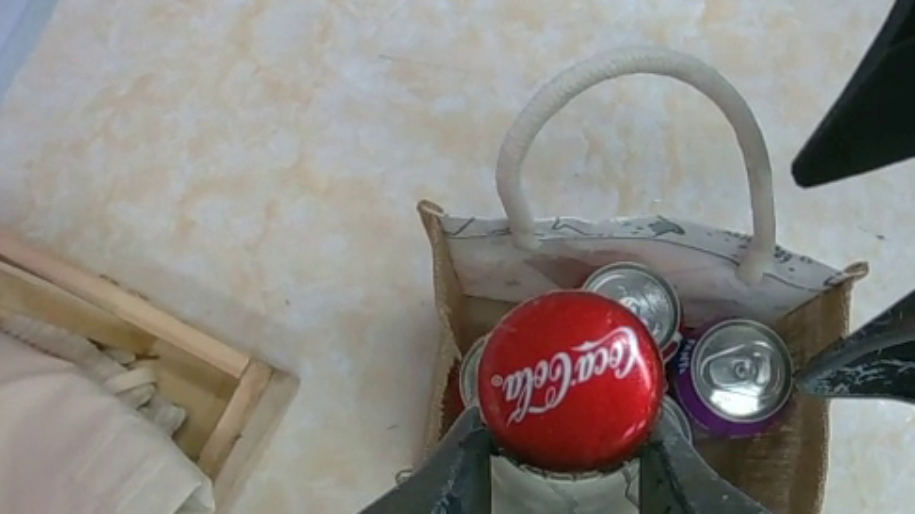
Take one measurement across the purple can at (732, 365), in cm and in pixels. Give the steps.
Real size ≈ 6.1 cm
Endpoints: (732, 319), (732, 435)
Size in pixels = 435 - 319 = 116 px
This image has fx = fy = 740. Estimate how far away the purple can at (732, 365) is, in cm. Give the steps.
Distance from the camera = focal length × real size / size in pixels = 740 × 6.1 / 116 = 38.9 cm
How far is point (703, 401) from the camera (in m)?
0.38
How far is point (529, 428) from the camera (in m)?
0.10
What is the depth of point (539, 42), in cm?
54.3
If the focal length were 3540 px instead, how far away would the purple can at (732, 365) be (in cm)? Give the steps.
Distance from the camera = focal length × real size / size in pixels = 3540 × 6.1 / 116 = 186.2 cm
